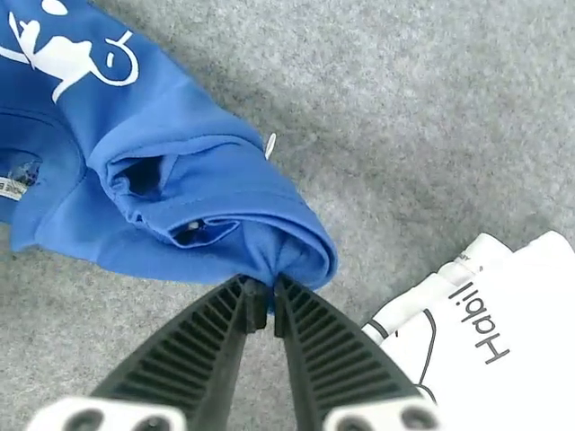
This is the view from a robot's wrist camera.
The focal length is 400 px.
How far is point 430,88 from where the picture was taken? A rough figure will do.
Depth: 30 cm.
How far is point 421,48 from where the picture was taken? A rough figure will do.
Depth: 29 cm.
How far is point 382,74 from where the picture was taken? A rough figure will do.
Depth: 29 cm.
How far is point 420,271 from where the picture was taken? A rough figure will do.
Depth: 30 cm.
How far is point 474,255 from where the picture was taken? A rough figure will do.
Depth: 29 cm.
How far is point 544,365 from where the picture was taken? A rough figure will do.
Depth: 28 cm.
